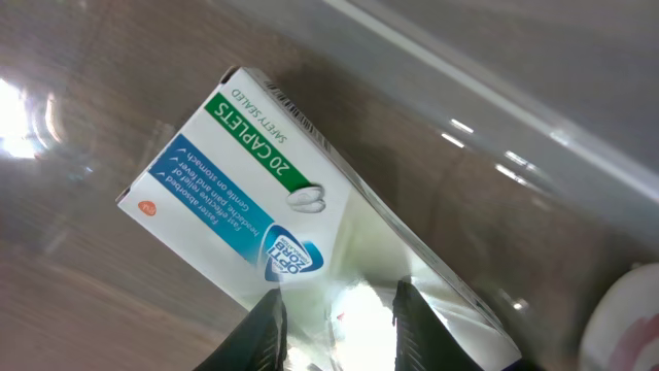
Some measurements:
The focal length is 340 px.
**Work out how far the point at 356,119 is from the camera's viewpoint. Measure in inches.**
4.4 in

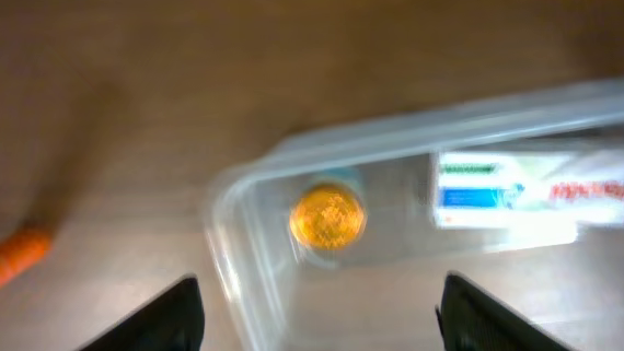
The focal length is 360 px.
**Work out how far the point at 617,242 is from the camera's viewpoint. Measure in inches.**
10.0 in

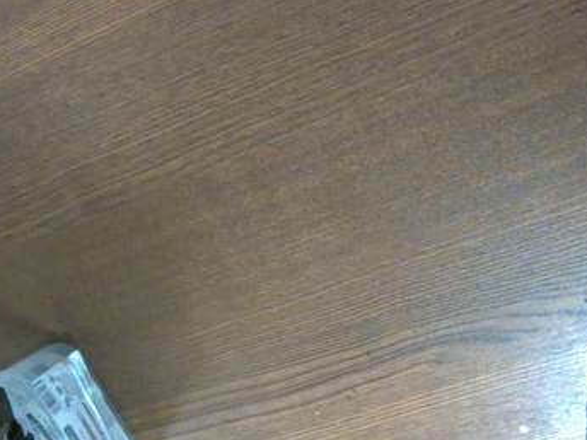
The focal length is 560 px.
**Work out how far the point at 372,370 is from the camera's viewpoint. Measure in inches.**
14.2 in

